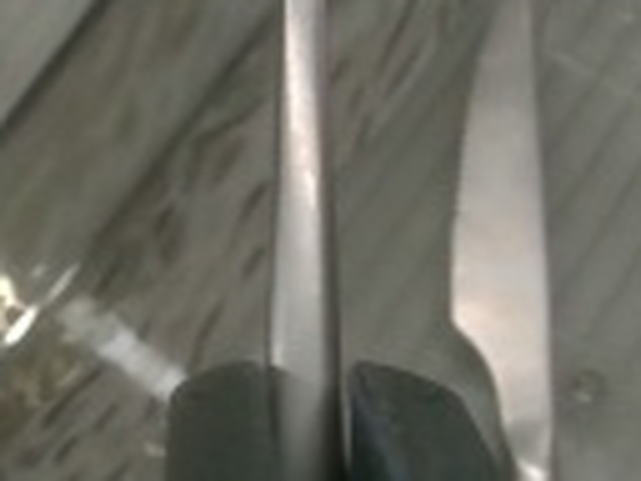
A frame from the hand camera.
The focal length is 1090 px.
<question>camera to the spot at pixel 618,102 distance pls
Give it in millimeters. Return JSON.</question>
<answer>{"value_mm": 281}</answer>
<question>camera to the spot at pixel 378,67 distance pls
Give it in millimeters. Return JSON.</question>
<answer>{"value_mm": 259}</answer>
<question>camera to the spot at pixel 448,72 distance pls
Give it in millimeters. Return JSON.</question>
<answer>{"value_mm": 286}</answer>
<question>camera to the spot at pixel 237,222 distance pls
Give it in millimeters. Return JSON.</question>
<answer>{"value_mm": 225}</answer>
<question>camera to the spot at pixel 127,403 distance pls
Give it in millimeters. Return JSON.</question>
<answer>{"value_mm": 216}</answer>
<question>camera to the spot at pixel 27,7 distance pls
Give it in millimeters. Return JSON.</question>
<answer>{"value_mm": 306}</answer>
